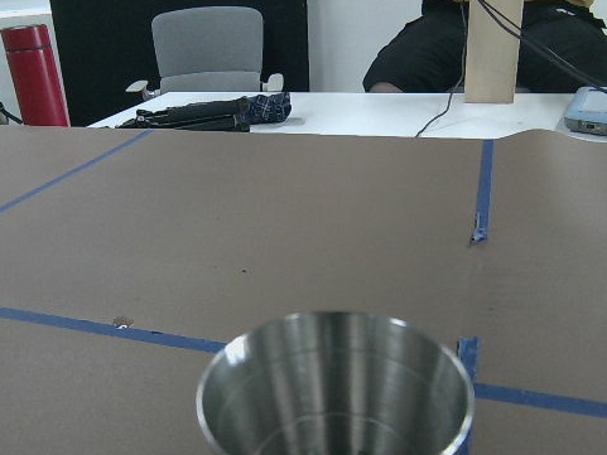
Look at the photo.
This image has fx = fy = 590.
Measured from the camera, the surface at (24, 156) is 66.6 cm away.
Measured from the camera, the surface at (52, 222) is 48.7 cm away.
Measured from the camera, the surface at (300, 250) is 41.7 cm away.
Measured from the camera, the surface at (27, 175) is 60.4 cm away.
